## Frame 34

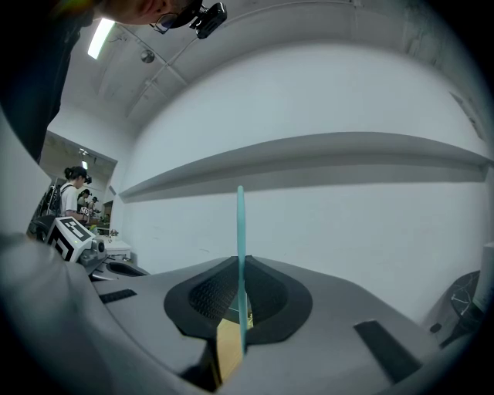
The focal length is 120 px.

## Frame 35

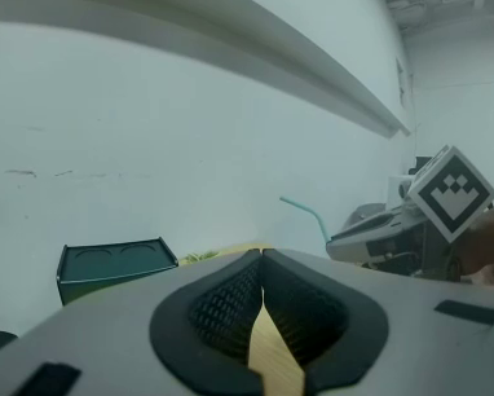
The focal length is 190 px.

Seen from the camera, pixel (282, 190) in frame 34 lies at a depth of 0.536 m.
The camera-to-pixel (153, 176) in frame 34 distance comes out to 0.788 m.
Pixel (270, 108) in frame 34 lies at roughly 0.477 m from the camera.
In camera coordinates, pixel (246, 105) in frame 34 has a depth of 0.543 m.
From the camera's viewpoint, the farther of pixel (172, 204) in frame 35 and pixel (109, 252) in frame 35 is pixel (172, 204) in frame 35.
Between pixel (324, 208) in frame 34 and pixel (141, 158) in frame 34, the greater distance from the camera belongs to pixel (141, 158) in frame 34.
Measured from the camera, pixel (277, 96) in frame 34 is 0.482 m away.
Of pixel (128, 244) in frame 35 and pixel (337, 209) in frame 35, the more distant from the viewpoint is pixel (337, 209) in frame 35.
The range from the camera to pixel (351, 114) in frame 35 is 1.092 m.
